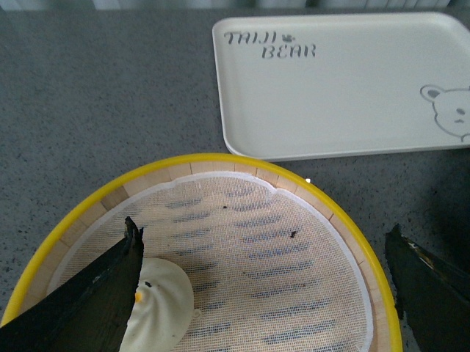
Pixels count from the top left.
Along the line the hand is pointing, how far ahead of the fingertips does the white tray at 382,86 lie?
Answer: about 30.7 cm
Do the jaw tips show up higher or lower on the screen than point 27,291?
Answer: higher
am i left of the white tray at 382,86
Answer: yes
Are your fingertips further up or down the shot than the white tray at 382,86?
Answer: down
